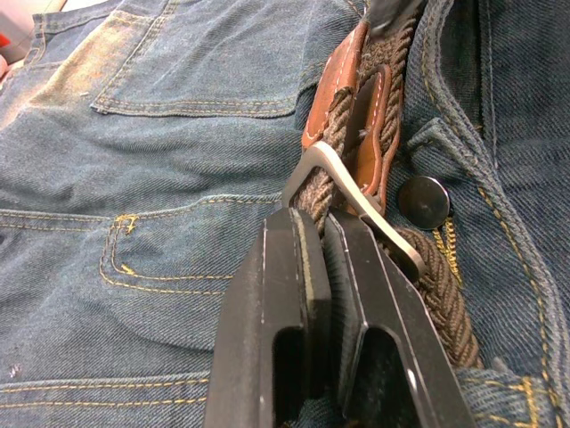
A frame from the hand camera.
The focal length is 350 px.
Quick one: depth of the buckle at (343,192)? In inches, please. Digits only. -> 3.4
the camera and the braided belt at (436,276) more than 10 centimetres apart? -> No
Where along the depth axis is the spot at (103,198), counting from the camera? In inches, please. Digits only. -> 8.1
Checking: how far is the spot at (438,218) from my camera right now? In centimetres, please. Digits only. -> 10.1
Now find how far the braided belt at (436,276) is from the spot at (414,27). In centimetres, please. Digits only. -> 7.5
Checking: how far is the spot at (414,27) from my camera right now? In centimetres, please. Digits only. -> 10.5
